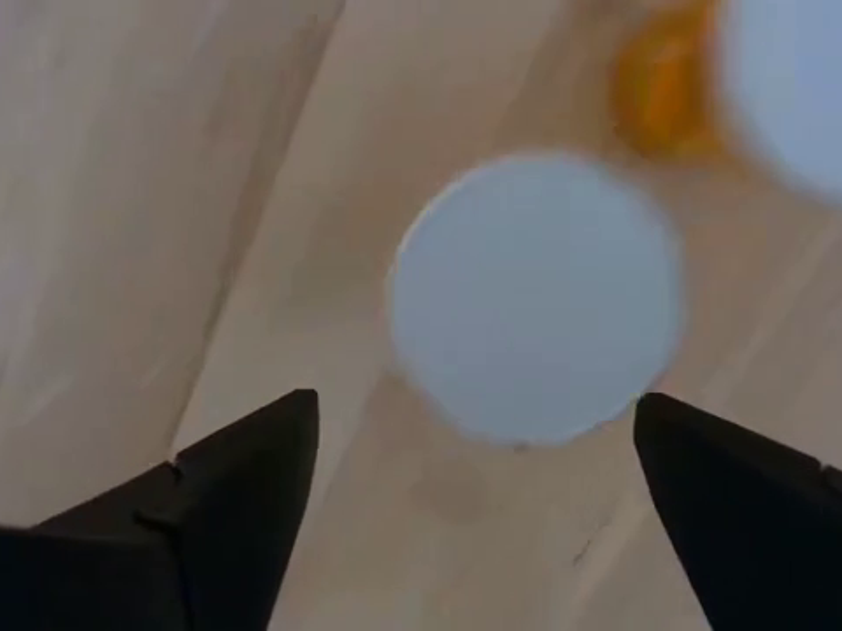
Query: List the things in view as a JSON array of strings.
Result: ["round white cap near the middle", "round white cap at the upper right", "orange translucent container under the upper-right cap", "two black gripper fingers", "light brown wood-like surface"]
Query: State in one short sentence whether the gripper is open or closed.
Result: The gripper is open.
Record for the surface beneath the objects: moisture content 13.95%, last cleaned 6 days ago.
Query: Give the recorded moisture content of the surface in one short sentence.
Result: The surface's recorded moisture content is 13.95%.
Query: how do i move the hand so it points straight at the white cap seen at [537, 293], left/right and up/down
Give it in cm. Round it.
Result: right by 1 / up by 3
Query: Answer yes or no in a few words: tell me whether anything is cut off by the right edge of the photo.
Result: Yes, something is.
